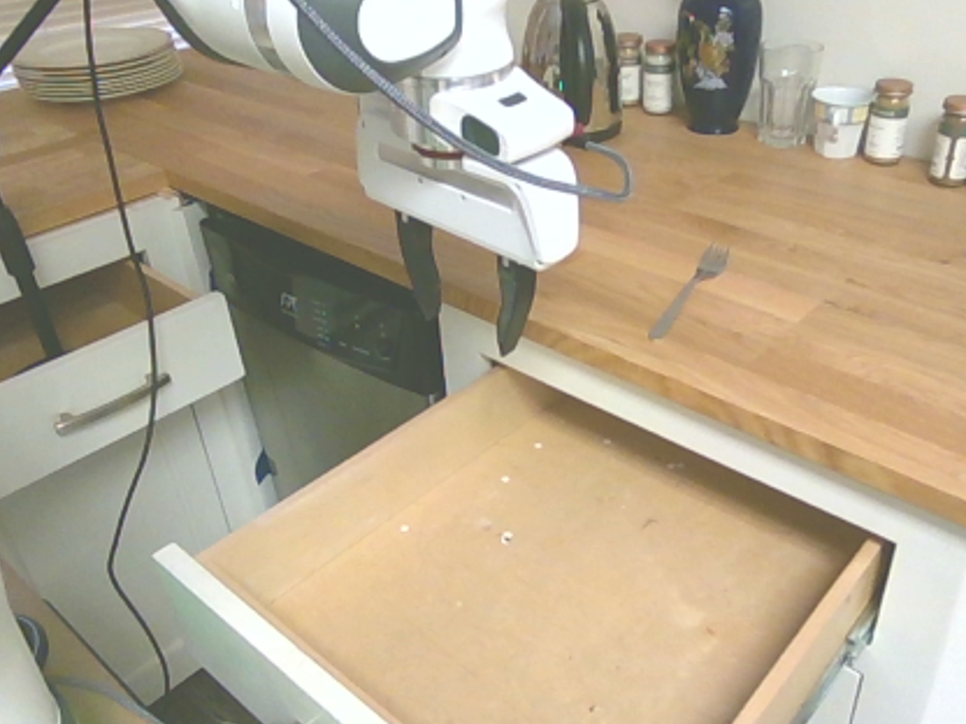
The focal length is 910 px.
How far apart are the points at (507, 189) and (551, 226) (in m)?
0.041
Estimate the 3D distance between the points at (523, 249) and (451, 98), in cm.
11.0
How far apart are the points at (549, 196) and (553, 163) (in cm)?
2.2
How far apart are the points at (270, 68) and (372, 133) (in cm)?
14.6
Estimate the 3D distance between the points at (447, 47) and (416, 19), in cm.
3.0
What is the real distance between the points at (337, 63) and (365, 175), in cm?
21.6
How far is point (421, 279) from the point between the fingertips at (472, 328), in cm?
5.7
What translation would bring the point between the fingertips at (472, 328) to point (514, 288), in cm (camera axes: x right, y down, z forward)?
3.8, -2.7, -7.3
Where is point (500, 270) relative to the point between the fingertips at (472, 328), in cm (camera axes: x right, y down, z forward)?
2.8, -4.1, -7.3
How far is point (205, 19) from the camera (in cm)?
53.0
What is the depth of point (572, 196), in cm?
60.7
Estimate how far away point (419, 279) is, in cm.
73.2
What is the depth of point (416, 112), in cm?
59.1
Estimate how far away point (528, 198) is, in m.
0.586
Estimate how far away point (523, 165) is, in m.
0.581
